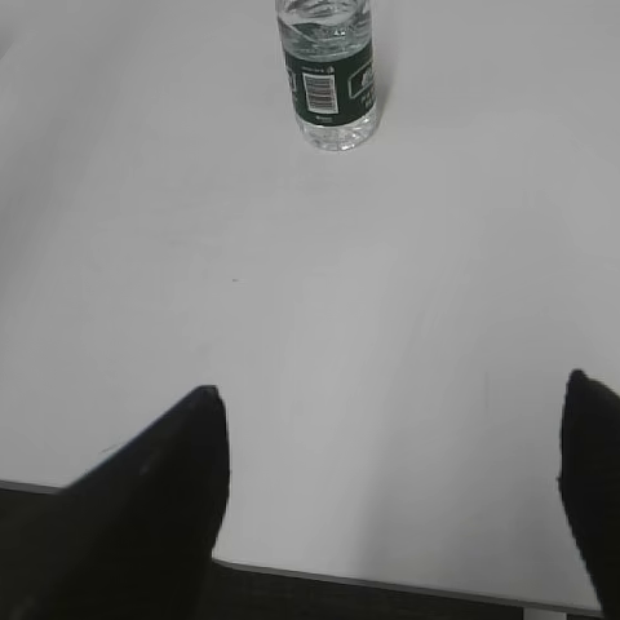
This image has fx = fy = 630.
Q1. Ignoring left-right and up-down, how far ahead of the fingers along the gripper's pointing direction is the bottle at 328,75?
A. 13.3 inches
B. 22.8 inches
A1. A. 13.3 inches

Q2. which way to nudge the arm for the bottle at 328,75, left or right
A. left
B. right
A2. A. left

